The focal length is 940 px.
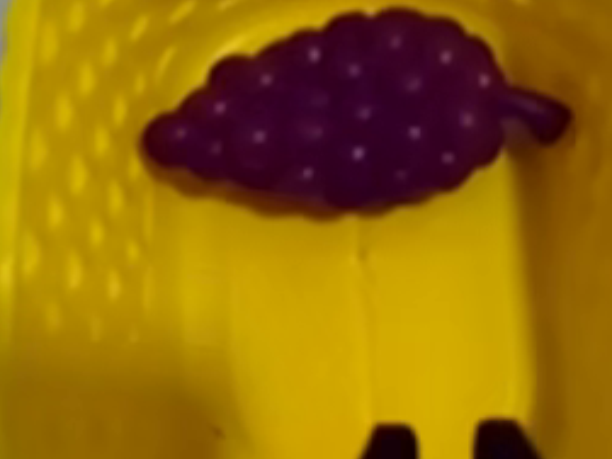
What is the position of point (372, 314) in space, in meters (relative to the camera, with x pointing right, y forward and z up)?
(0.023, 0.325, -0.029)

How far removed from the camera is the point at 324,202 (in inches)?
12.40

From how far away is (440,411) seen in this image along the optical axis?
31.4 cm

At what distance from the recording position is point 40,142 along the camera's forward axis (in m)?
0.26

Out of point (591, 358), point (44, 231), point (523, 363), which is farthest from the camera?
point (523, 363)

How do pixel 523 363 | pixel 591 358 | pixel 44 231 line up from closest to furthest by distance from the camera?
pixel 44 231 < pixel 591 358 < pixel 523 363

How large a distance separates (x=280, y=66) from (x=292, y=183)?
38mm

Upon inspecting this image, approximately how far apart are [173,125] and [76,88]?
3.6 cm

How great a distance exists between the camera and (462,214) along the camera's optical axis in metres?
0.33

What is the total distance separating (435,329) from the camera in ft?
1.06

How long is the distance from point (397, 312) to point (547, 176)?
0.237 feet

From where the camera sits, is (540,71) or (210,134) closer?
(210,134)

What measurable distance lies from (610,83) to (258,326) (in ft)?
0.48

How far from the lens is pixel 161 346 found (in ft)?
1.01

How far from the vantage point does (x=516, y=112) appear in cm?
31.6

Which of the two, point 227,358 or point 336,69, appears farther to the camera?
point 227,358

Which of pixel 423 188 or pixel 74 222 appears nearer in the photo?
pixel 74 222

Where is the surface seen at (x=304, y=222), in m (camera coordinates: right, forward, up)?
(0.000, 0.336, 0.003)

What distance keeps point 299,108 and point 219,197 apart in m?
0.06

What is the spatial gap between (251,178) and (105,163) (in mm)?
48

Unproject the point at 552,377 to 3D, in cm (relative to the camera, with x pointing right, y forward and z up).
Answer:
(8.3, 30.9, -5.0)

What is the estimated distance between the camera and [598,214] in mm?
296

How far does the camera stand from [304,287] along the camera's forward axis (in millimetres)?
330
